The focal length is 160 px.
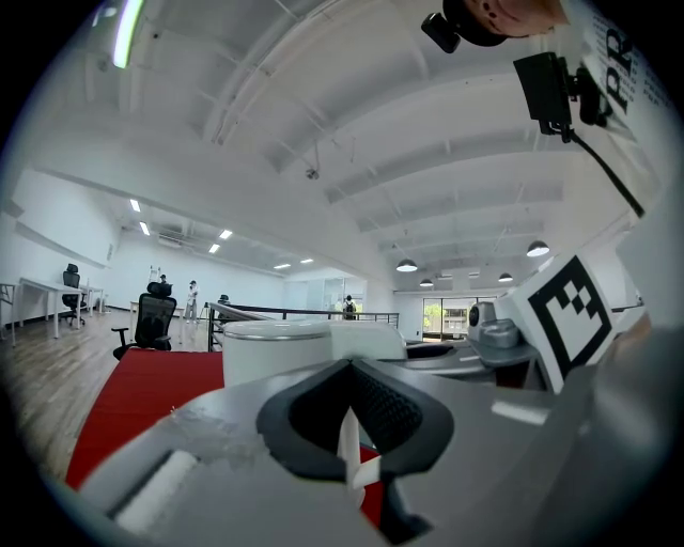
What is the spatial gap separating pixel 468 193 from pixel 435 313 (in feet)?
12.989

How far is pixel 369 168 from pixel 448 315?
17.063ft

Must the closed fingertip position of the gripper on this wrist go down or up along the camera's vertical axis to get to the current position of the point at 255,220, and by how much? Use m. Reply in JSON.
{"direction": "up", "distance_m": 0.932}

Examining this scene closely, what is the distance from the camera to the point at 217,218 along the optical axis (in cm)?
176.1

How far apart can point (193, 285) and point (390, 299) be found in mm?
6646

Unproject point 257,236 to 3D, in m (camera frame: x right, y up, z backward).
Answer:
(-1.385, 0.658, -2.340)

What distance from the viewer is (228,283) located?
4.875 meters

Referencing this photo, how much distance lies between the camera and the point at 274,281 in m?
5.623

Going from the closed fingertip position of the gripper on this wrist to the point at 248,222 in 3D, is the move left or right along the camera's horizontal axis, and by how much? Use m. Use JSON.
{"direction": "left", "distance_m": 1.427}

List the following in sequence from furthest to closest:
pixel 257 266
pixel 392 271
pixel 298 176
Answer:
pixel 392 271 → pixel 257 266 → pixel 298 176

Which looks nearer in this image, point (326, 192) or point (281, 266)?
point (326, 192)

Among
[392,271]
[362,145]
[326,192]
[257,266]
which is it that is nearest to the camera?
[362,145]

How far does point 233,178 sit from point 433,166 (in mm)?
3082

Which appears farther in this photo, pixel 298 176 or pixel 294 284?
pixel 294 284

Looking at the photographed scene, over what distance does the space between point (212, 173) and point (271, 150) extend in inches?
39.26

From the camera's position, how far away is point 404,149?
207.6 centimetres

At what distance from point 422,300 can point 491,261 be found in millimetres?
2802

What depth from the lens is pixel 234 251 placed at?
15.852ft

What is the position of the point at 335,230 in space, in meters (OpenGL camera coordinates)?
(-0.218, 1.112, -3.657)

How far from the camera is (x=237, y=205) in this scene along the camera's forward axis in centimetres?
196.4

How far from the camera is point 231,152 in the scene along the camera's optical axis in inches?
68.79

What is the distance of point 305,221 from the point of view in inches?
117.63

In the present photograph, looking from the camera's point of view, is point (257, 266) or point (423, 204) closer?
point (423, 204)

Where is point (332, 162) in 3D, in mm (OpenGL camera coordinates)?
(-199, 1989, -2438)

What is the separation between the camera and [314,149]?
2.036 m

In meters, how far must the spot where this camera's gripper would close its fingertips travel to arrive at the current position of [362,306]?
4.809

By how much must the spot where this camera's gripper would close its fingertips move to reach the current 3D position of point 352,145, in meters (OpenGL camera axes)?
(0.111, 2.112, -1.987)
